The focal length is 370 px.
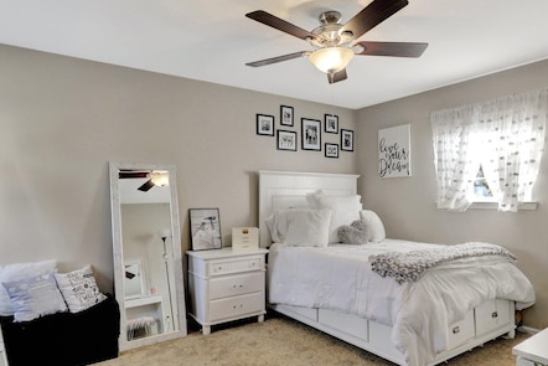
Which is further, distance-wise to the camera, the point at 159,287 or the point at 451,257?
the point at 159,287

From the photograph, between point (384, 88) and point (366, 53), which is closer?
point (366, 53)

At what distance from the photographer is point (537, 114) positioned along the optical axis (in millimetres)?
3273

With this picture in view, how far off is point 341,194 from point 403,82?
158 cm

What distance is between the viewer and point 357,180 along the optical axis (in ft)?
16.8

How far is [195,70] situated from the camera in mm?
3632

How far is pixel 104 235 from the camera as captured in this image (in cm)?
338

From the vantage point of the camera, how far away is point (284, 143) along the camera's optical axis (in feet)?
14.7

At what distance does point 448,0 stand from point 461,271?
1.86m

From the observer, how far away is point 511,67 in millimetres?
3475

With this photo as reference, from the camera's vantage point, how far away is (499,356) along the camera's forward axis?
2.75m

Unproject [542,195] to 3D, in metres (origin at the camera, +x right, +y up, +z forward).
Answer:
(2.42, -0.11, 3.25)

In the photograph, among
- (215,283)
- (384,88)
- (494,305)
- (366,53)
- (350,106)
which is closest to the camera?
(366,53)

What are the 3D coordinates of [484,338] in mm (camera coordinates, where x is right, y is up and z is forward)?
(1676, -1236, 2844)

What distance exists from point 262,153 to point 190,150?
86 cm

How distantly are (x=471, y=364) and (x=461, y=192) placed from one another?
177cm

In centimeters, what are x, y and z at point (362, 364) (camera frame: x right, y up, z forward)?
(66, -135, 270)

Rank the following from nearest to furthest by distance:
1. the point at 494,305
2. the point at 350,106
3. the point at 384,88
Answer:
the point at 494,305 < the point at 384,88 < the point at 350,106

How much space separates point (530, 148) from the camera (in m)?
3.30

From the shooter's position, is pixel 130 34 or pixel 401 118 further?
pixel 401 118

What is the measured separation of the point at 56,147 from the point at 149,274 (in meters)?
1.34

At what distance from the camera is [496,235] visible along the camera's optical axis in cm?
356

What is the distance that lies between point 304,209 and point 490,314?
2.01 metres
